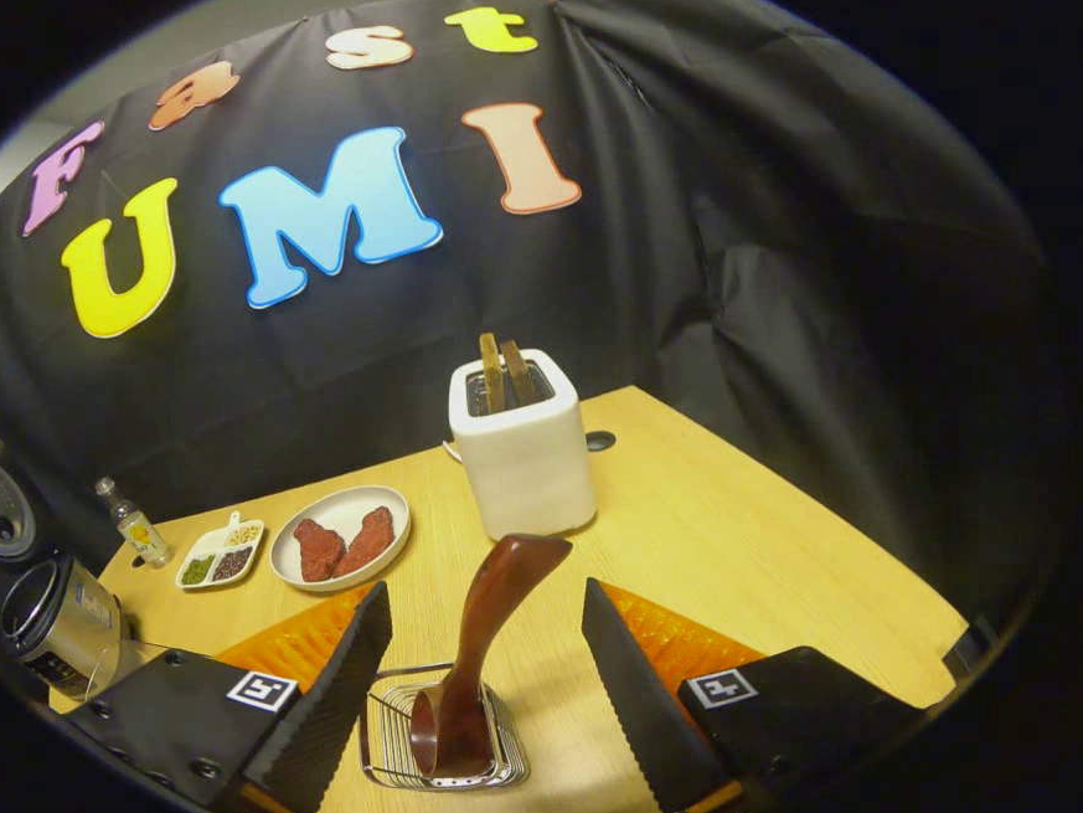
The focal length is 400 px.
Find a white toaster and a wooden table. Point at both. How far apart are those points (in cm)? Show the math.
White toaster: pixel (521, 446), depth ≈ 33.6 cm
Wooden table: pixel (754, 550), depth ≈ 28.2 cm
Gap across the image ≈ 24.1 cm
Depth gap = 33.6 − 28.2 = 5.4 cm
Total distance = √(gap across the image² + depth gap²) = √(24.1² + 5.4²) = 24.7 cm
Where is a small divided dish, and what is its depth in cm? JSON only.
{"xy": [221, 552], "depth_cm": 47.4}
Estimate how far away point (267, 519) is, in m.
0.567
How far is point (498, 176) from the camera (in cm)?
58.7
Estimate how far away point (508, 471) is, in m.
0.348
